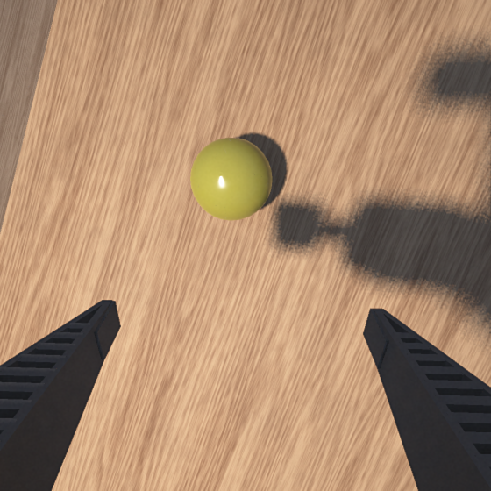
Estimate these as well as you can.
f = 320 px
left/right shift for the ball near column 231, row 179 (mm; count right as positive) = -11
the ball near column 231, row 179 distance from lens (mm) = 234
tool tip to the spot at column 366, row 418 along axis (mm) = 81
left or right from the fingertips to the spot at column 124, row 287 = left
